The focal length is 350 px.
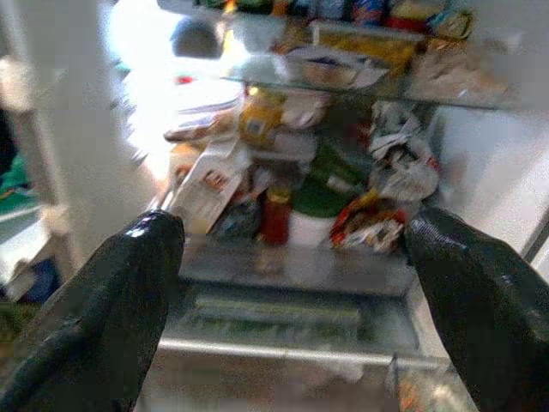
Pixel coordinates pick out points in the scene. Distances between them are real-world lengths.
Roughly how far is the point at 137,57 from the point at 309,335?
476 millimetres

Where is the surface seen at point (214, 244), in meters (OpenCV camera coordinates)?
(-0.093, 0.066, 0.551)

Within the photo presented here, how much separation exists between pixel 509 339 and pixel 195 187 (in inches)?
18.66

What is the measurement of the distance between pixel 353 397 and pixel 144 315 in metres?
0.620

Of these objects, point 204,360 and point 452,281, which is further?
point 204,360

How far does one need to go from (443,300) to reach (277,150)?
47.9cm

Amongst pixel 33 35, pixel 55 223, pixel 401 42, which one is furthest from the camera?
pixel 401 42

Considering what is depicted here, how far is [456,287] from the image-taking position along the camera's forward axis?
0.077 metres

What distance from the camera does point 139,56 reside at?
1.480 ft

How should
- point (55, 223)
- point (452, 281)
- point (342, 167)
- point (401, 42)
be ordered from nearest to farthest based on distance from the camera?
point (452, 281) → point (55, 223) → point (401, 42) → point (342, 167)

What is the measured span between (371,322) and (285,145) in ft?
1.072

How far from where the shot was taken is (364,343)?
1.785 ft

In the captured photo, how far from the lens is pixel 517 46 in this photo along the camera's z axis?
40.3cm

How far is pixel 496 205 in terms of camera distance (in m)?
0.410

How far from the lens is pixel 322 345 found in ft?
1.751

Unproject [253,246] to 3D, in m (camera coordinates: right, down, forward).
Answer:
(-0.030, 0.070, 0.556)

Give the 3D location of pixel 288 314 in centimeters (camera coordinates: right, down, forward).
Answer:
(2.7, 18.5, 57.3)

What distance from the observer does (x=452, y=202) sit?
1.630 ft

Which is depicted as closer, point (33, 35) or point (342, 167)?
point (33, 35)

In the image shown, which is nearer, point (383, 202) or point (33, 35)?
point (33, 35)

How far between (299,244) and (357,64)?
0.921 ft

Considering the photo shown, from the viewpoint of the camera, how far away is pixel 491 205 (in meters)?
0.417

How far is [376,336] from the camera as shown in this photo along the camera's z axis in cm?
55.6
